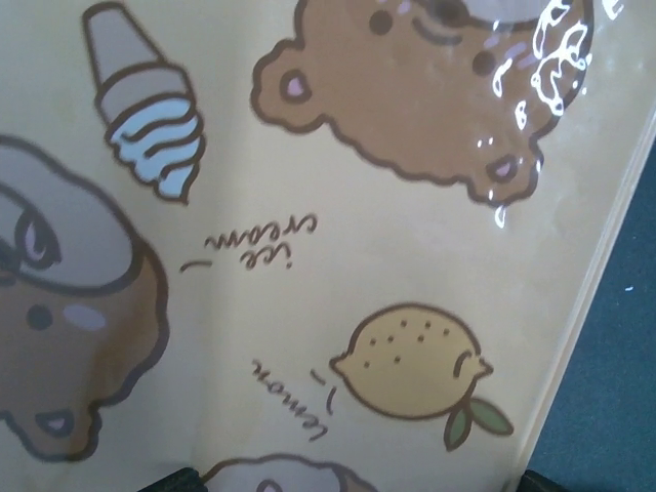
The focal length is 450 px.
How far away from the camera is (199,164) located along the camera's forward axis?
142 millimetres

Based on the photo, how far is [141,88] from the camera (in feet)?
0.48

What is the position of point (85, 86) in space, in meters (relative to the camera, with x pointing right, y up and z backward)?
(-0.077, 0.051, -0.146)

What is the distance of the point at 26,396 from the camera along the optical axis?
5.36 inches

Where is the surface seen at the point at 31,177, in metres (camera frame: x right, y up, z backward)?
(-0.091, 0.021, -0.143)

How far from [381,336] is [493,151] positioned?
0.07 meters

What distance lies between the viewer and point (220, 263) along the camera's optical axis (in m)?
0.14

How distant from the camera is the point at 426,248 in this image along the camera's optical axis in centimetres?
13.5

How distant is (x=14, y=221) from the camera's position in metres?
0.14

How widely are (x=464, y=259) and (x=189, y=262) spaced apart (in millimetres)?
84

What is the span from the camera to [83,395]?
135 millimetres

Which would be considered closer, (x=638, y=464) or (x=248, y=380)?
(x=248, y=380)

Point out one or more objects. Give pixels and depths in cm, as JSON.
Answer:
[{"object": "lid", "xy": [330, 256], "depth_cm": 13.6}]

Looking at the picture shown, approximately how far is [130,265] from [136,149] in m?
0.04

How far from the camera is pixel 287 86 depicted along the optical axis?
144 millimetres

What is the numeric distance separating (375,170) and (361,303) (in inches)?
1.67
